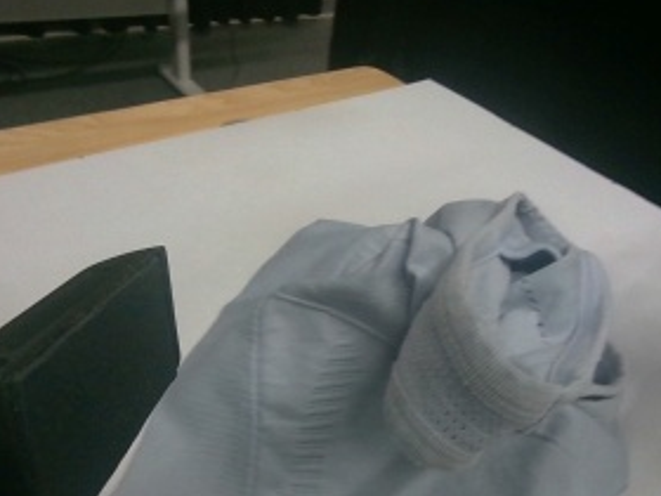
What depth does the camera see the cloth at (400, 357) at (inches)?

6.5 inches

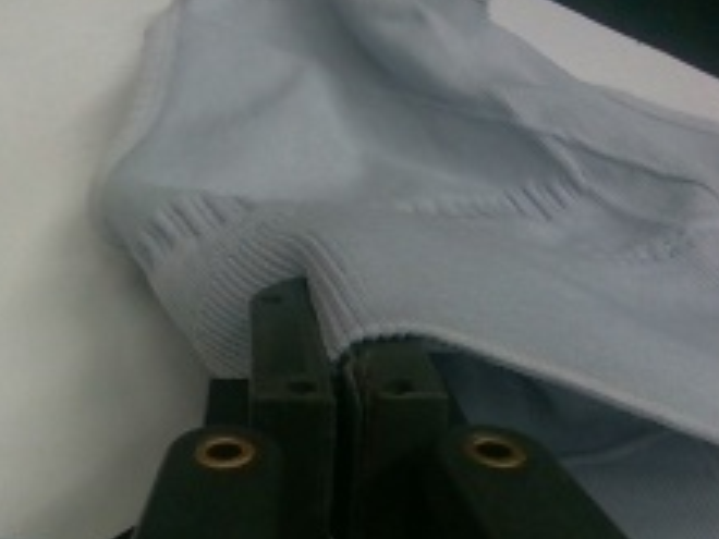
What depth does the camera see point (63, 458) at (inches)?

6.6 inches

